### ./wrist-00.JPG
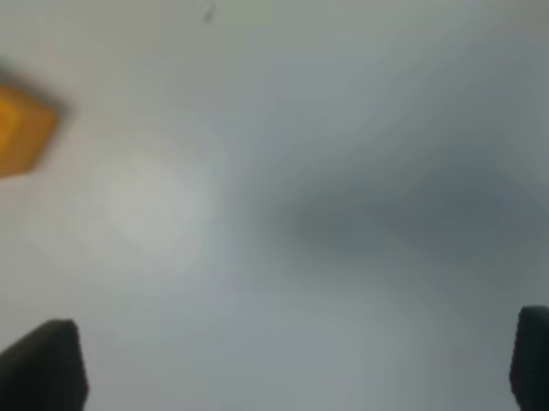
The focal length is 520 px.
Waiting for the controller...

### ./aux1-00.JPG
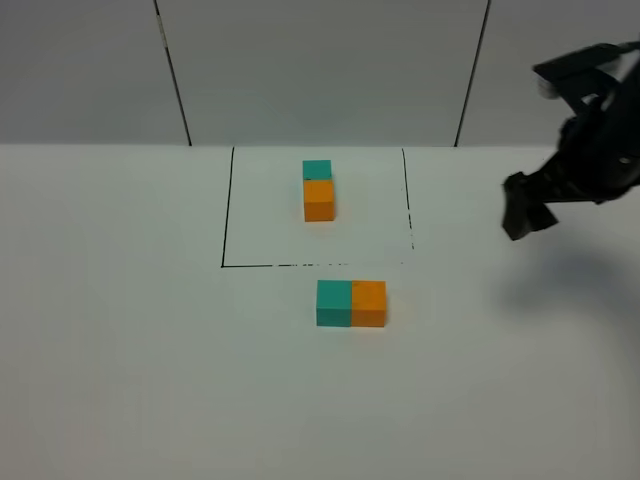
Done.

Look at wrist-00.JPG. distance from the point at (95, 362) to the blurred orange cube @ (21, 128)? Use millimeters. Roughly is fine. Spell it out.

One hundred twenty-nine millimetres.

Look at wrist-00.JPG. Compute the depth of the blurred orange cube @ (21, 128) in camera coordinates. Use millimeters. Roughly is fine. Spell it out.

Two hundred fifty-four millimetres.

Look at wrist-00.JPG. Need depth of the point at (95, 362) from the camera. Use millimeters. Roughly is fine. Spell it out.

Two hundred eighty-four millimetres.

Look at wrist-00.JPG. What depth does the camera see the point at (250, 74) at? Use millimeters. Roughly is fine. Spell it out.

Two hundred seventy-one millimetres.

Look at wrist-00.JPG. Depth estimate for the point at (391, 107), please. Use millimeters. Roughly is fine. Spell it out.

Two hundred seventy-two millimetres.

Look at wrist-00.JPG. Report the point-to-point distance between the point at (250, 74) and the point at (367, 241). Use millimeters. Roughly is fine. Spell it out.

One hundred eight millimetres.

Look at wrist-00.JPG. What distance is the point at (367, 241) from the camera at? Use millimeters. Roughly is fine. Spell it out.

Two hundred seventy-eight millimetres.

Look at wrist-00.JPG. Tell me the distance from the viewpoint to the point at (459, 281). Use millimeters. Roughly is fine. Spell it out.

Two hundred eighty millimetres.

